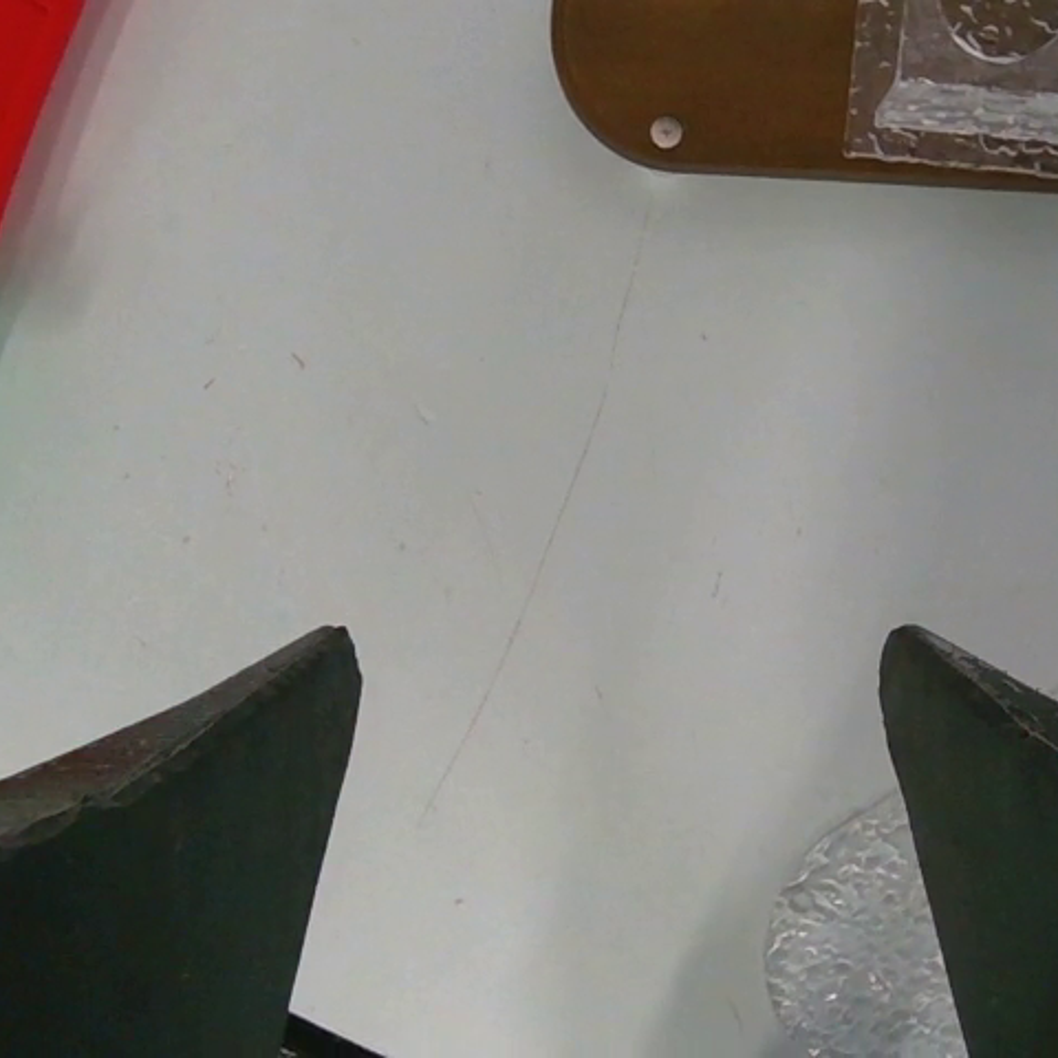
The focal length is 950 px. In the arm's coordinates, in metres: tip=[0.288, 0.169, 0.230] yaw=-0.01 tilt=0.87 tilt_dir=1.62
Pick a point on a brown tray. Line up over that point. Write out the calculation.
Brown tray: at (717, 65)
Spot straight below the gripper: (655, 569)
Gap right in the image: about 0.022 m
Gap up in the image: about 0.183 m
Image right, in the arm's axes = (cos(yaw), sin(yaw)) = (cos(-0.01), sin(-0.01)) = (1.000, -0.010)
Image up, in the arm's axes = (-sin(yaw), cos(yaw)) = (0.010, 1.000)
Move = gap right * image right + gap up * image up = 0.022 * (1.000, -0.010) + 0.183 * (0.010, 1.000) = (0.024, 0.183) m
Target = tip + move = (0.288, 0.169) + (0.024, 0.183) = (0.312, 0.352) m
Length of the move = sqrt(0.024^2 + 0.183^2) = 0.185 m
Lined up to begin with (within 0.02 m)? 0.185 >= 0.02, so no
